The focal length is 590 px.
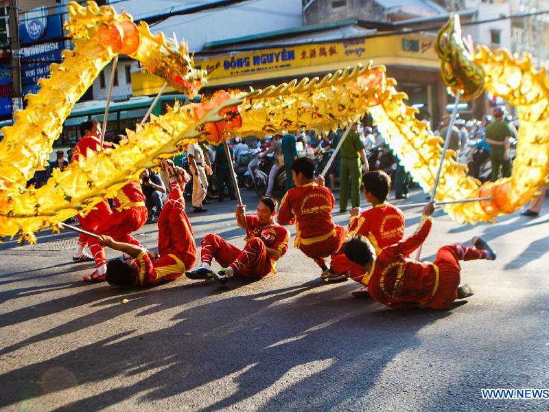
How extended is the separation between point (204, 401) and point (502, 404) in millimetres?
1628

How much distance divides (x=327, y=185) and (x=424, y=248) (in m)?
8.52

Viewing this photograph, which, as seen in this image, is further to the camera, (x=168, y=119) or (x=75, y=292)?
(x=75, y=292)

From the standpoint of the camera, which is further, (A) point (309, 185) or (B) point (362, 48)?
(B) point (362, 48)

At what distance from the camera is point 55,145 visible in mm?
19562

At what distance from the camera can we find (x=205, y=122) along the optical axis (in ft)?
13.8

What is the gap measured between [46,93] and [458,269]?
3499 millimetres

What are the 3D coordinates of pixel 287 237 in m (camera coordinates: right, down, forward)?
(0.14, 0.34, 6.32)

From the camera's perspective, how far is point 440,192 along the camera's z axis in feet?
16.4

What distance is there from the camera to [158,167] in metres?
4.53

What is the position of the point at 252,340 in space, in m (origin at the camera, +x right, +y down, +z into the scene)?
(-0.16, 0.99, 4.30)

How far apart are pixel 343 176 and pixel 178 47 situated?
590cm

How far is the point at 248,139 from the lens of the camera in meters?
23.8

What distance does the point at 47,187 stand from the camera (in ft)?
13.7

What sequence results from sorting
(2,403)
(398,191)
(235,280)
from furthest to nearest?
(398,191)
(235,280)
(2,403)

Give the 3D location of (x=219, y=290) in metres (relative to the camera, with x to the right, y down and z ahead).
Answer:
(-0.55, 0.84, 5.85)

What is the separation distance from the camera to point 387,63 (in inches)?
877

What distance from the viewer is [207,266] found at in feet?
19.2

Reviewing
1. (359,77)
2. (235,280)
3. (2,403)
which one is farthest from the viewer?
(235,280)

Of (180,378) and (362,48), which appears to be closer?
(180,378)

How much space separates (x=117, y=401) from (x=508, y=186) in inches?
123

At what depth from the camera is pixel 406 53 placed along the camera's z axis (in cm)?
2273

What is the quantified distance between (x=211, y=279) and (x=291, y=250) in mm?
1769
